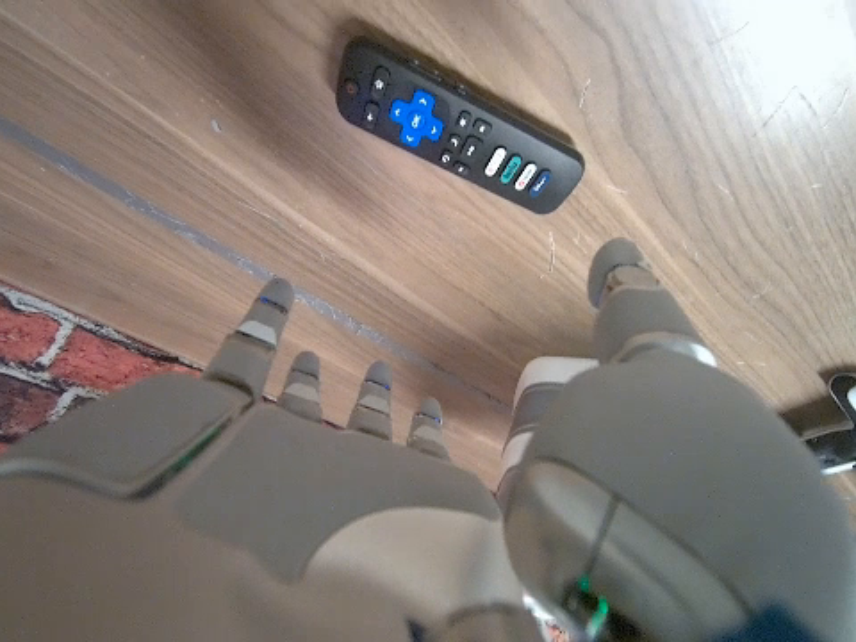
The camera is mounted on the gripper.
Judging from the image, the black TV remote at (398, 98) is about 13.8 centimeters long.
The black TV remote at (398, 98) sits 20.3 centimeters from the camera.
